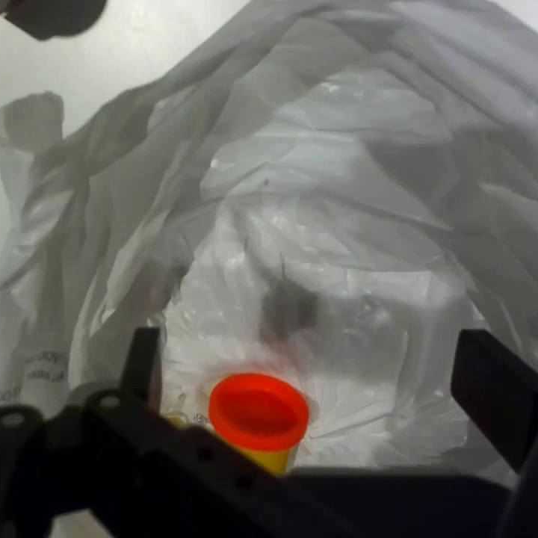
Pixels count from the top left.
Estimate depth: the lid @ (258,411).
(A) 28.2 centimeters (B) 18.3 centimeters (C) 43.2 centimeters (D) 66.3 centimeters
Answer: A
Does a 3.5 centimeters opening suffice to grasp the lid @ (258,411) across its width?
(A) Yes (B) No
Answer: B
